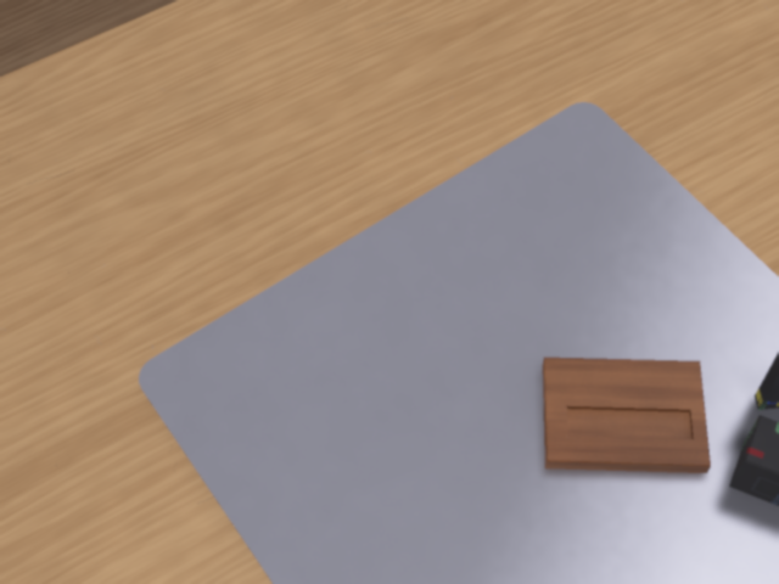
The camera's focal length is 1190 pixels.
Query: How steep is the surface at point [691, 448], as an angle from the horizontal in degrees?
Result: 0
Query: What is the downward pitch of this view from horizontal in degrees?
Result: 59
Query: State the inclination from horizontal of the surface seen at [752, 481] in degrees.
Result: 90
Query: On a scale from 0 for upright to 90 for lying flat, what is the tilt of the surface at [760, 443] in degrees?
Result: 89
